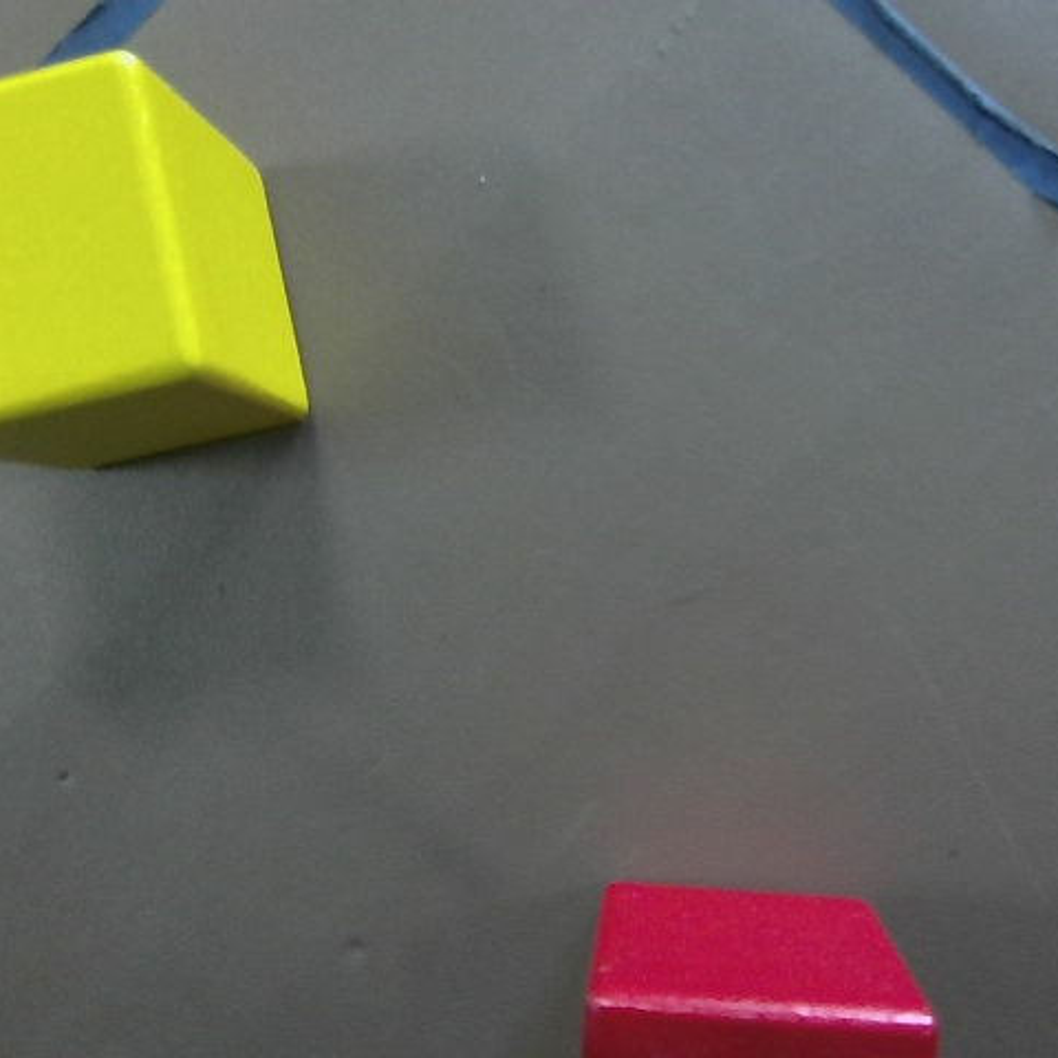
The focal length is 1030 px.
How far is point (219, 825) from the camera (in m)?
0.19
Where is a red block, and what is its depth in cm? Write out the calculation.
Position in the image: (706, 970)
Endpoints: (594, 970), (909, 970)
Size in pixels = 909 - 594 = 315 px
Real size ≈ 4.9 cm
Depth = focal length × real size / size in pixels = 1030 × 4.9 / 315 = 16.0 cm
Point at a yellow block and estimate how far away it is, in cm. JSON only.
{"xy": [102, 320], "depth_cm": 14.6}
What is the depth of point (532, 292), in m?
0.19
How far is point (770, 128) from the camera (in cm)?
19.2
